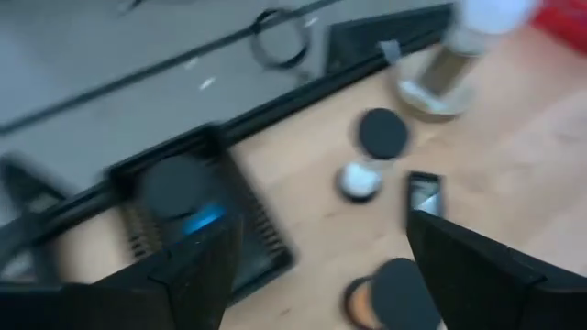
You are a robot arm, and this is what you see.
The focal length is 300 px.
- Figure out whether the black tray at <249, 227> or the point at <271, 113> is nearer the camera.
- Pretty sure it's the black tray at <249, 227>.
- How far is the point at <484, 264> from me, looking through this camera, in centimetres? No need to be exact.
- Roughly 7 cm from the viewpoint.
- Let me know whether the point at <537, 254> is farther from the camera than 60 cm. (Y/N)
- N
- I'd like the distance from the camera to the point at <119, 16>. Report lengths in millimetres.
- It's roughly 1705 mm from the lens.
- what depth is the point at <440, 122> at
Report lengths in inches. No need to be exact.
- The point at <440, 122> sits about 14 in away.
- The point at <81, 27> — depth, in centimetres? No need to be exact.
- Somewhere near 166 cm.
